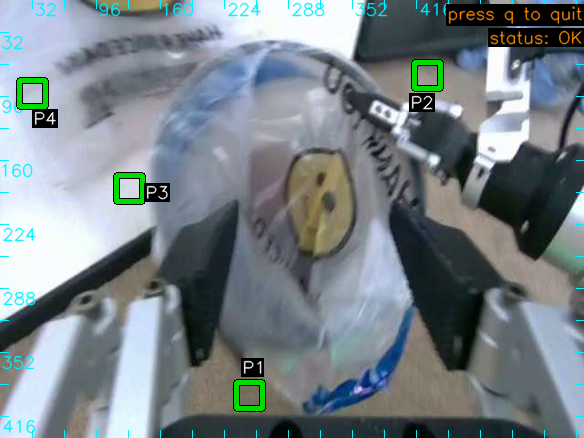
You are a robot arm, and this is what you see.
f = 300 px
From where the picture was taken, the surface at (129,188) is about 0.514 m away.
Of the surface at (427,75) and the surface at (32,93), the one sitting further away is the surface at (427,75).
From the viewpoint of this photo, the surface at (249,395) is 0.520 m away.
